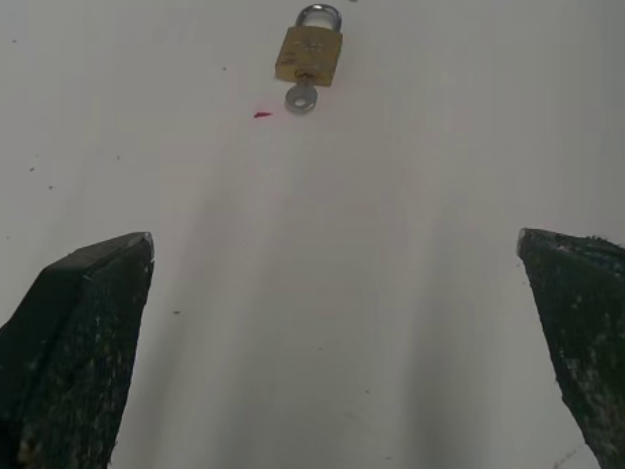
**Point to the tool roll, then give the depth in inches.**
No tool roll in view, so I can't say.

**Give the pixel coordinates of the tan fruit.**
This image doesn't seem to have a tan fruit in it.

